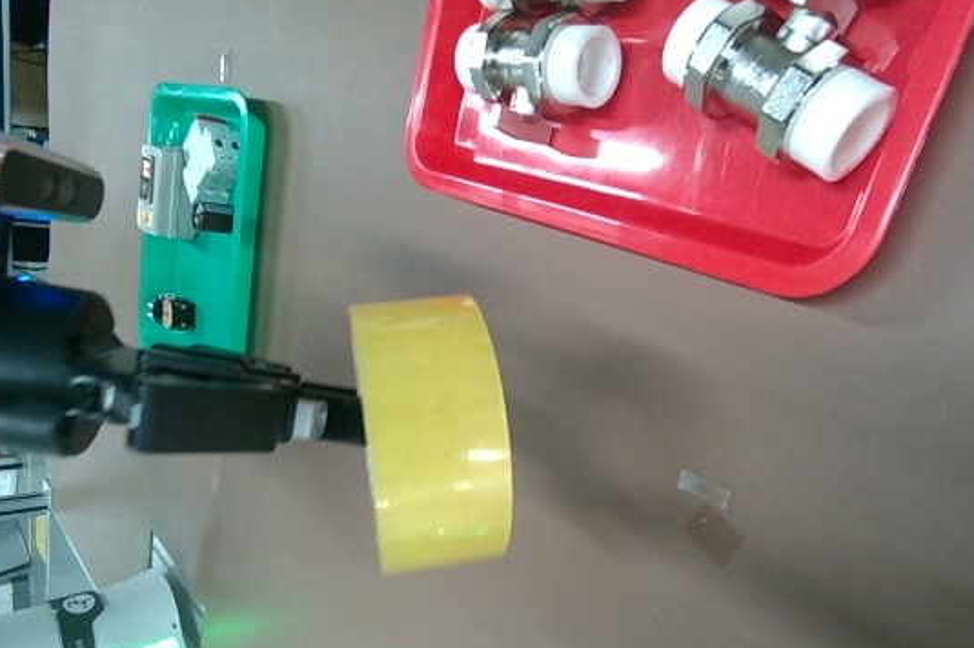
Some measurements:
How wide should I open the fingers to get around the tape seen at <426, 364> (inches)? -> 2.1 inches.
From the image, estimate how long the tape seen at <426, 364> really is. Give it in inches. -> 4.4 inches.
